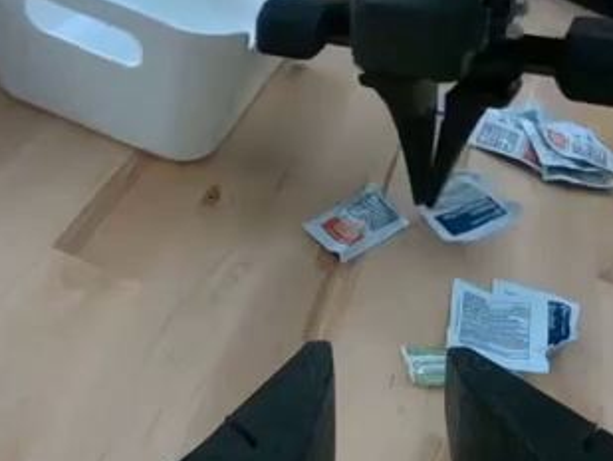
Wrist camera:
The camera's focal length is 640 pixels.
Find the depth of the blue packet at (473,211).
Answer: It's 39.2 cm away.
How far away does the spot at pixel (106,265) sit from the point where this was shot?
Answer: It's 30.3 cm away.
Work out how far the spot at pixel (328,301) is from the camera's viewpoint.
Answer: The camera is 31.8 cm from the spot at pixel (328,301).
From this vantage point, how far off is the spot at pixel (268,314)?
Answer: Looks like 30.4 cm.
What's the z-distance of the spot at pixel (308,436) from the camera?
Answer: The depth is 7.2 cm.
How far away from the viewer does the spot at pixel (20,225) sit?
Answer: Around 30.7 cm.
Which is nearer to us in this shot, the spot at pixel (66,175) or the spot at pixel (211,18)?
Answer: The spot at pixel (66,175) is nearer the lens.
